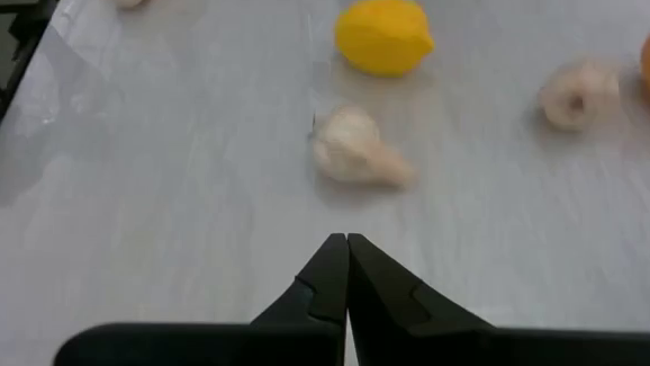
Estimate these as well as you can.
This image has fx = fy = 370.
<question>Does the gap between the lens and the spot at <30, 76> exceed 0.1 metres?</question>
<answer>yes</answer>
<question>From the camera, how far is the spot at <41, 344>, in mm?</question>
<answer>180 millimetres</answer>
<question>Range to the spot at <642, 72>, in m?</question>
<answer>0.248 metres</answer>
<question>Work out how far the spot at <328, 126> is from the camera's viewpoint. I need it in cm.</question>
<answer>20.0 centimetres</answer>
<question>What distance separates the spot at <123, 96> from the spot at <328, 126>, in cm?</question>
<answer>16.8 centimetres</answer>
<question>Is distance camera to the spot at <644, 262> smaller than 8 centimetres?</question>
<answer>no</answer>
